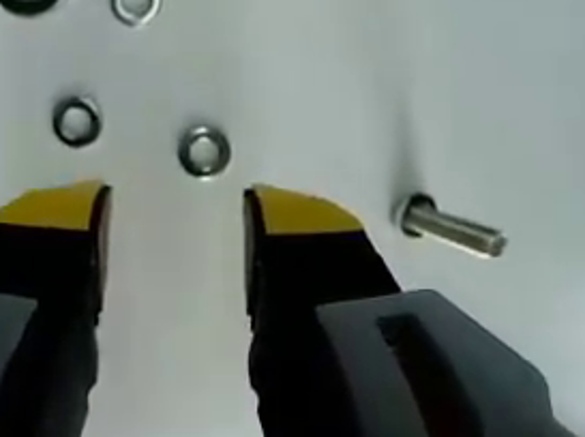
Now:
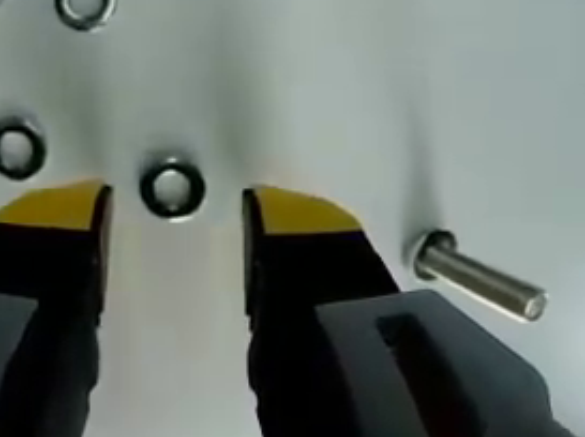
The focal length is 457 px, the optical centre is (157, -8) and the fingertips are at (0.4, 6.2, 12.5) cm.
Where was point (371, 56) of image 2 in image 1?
[362, 54]
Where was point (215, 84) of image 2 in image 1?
[237, 77]
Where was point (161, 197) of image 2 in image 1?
[196, 159]
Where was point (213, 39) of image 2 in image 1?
[236, 38]
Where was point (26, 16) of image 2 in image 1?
[86, 13]
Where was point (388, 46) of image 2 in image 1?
[377, 46]
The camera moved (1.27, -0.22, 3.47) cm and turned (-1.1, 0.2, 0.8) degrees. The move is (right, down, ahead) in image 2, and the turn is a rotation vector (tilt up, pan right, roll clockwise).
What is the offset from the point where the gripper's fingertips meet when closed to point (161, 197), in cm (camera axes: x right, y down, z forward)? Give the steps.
Match in image 1: (196, 159)
Lens distortion: too large to triangulate
Depth ≈ 12.3 cm
Right of the camera ≈ 0.1 cm
Down from the camera ≈ 5.9 cm
Offset = (right, down, depth) - fingertips = (0.1, 5.9, 12.3) - (0.4, 6.2, 12.5) = (-0.3, -0.3, -0.2) cm
Would the fingertips close on that exact spot? yes
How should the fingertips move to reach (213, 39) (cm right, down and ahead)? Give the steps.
Match in image 1: (236, 38)
Lens distortion: small
Corrected for the turn = (236, 38) rotated by (1.1, -0.2, -0.8) degrees = (235, 28)
Shift in x = 235 - 213 = 22 px
Pixels from centre = 235 - 157 = 78 px
Depth = (focal length × move right - pixels from centre × move ahead) / shift = (457 × 1.27 - 78 × 3.47) / 22 = (580.39 - 270.66) / 22 = 309.73 / 22 = 14.1 cm
Right of the camera = (x - centre x) × depth / focal length = (213 - 157) × 14.1 / 457 = 1.7 cm
Down from the camera = (y - centre y) × depth / focal length = (39 - (-8)) × 14.1 / 457 = 1.5 cm
Offset = (right, down, depth) - fingertips = (1.7, 1.5, 14.1) - (0.4, 6.2, 12.5) = (1.3, -4.7, 1.6) cm
Would the fingertips close on that exact spot? no
